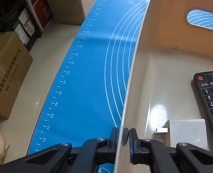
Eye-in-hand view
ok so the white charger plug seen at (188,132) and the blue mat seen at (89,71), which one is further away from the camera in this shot the blue mat
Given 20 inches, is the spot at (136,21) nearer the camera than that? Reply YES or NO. YES
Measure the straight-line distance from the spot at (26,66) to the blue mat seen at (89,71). 28.4 inches
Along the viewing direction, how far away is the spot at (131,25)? 12.5 inches
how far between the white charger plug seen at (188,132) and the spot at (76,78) 7.4 inches
